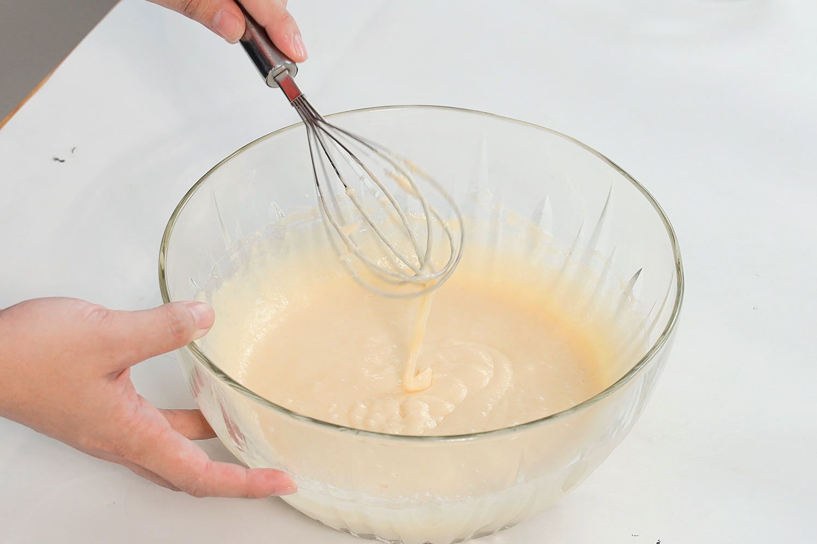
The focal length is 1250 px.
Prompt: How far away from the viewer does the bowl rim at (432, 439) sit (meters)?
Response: I'd estimate 0.468 m.

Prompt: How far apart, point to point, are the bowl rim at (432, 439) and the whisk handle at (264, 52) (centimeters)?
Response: Best guess: 21.9 cm.

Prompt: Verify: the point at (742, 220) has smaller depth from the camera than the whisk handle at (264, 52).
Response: No

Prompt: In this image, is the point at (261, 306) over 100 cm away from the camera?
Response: No

